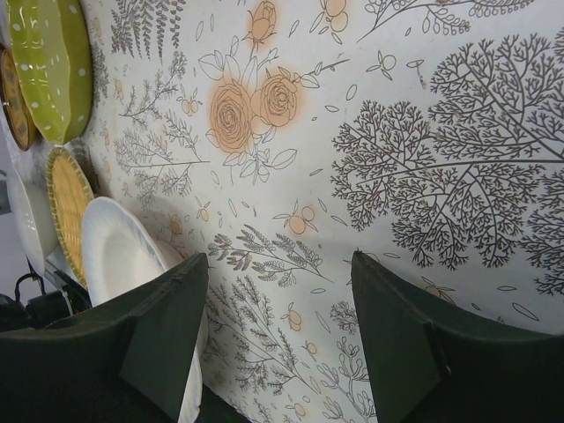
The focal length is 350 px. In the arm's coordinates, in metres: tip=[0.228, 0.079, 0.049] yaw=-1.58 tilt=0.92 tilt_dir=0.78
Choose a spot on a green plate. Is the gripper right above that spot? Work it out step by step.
Green plate: at (48, 28)
Where the gripper would land: (332, 237)
Error right in the picture ~ -0.362 m
Error up in the picture ~ 0.149 m
Picture right, in the arm's axes = (cos(yaw), sin(yaw)) = (cos(-1.58), sin(-1.58)) = (-0.009, -1.000)
Picture up, in the arm's axes = (-sin(yaw), cos(yaw)) = (1.000, -0.009)
Move = error right * picture right + error up * picture up = -0.362 * (-0.009, -1.000) + 0.149 * (1.000, -0.009) = (0.152, 0.361) m
Goal = tip + move = (0.228, 0.079) + (0.152, 0.361) = (0.380, 0.440) m
Distance to move = sqrt(0.152**2 + 0.361**2) = 0.392 m
Lined up (within 0.02 m)? 0.392 >= 0.02, so no
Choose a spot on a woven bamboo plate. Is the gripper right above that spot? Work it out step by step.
Woven bamboo plate: at (71, 194)
Where the gripper would land: (332, 237)
Error right in the picture ~ -0.386 m
Error up in the picture ~ -0.035 m (measured parallel to the ground, though from here the point appears above the landing spot)
Picture right, in the arm's axes = (cos(yaw), sin(yaw)) = (cos(-1.58), sin(-1.58)) = (-0.009, -1.000)
Picture up, in the arm's axes = (-sin(yaw), cos(yaw)) = (1.000, -0.009)
Move = error right * picture right + error up * picture up = -0.386 * (-0.009, -1.000) + (-0.035) * (1.000, -0.009) = (-0.032, 0.386) m
Goal = tip + move = (0.228, 0.079) + (-0.032, 0.386) = (0.196, 0.465) m
Distance to move = sqrt((-0.032)**2 + 0.386**2) = 0.387 m
Lined up (within 0.02 m)? 0.387 >= 0.02, so no
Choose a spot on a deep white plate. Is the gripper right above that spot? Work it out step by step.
Deep white plate: at (122, 257)
Where the gripper would land: (332, 237)
Error right in the picture ~ -0.224 m
Error up in the picture ~ -0.070 m
Picture right, in the arm's axes = (cos(yaw), sin(yaw)) = (cos(-1.58), sin(-1.58)) = (-0.009, -1.000)
Picture up, in the arm's axes = (-sin(yaw), cos(yaw)) = (1.000, -0.009)
Move = error right * picture right + error up * picture up = -0.224 * (-0.009, -1.000) + (-0.070) * (1.000, -0.009) = (-0.068, 0.225) m
Goal = tip + move = (0.228, 0.079) + (-0.068, 0.225) = (0.160, 0.304) m
Distance to move = sqrt((-0.068)**2 + 0.225**2) = 0.235 m
Lined up (within 0.02 m)? 0.235 >= 0.02, so no
